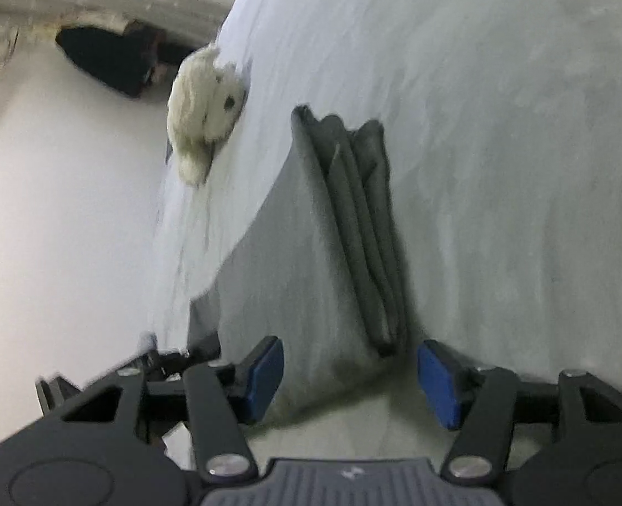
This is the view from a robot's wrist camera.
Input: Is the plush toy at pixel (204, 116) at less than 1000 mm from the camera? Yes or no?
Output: yes
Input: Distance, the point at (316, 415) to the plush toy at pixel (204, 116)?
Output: 569 mm
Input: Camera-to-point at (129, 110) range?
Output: 2156 mm
